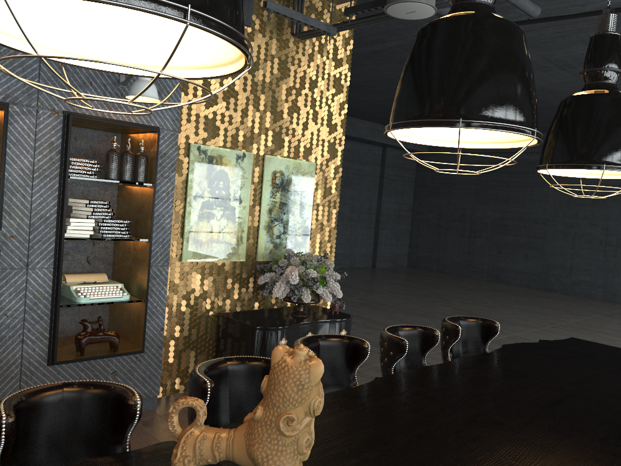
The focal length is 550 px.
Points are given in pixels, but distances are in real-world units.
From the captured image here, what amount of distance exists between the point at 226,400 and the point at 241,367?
0.54ft

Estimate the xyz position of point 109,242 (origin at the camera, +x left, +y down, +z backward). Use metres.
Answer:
(1.77, 0.09, -4.89)

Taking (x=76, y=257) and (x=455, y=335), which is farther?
(x=76, y=257)

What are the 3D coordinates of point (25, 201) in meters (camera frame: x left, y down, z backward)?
(1.97, -0.22, -3.83)

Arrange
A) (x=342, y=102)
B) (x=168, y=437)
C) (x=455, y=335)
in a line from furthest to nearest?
(x=342, y=102) > (x=168, y=437) > (x=455, y=335)

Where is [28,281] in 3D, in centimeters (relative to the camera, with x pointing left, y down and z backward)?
(198, 34, -390)

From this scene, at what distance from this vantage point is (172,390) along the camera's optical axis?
5.10 metres

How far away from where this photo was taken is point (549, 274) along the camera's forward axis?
598 inches

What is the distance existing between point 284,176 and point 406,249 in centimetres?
1330

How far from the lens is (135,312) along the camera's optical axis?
4.59 metres

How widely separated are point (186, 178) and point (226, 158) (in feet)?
1.50

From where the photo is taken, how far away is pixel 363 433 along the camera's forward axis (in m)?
2.31

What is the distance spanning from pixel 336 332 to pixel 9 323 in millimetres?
2903

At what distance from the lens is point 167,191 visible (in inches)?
180

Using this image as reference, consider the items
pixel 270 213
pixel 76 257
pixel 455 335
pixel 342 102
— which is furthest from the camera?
pixel 342 102

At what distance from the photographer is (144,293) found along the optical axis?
4482 mm

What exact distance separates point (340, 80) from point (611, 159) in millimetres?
3729

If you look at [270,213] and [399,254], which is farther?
[399,254]

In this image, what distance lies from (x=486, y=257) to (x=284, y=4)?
12.7 metres

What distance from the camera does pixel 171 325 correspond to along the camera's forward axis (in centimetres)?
503

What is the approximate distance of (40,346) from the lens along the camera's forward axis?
3.99 m

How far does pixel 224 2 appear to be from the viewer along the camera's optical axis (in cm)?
111

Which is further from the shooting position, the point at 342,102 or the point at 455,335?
the point at 342,102
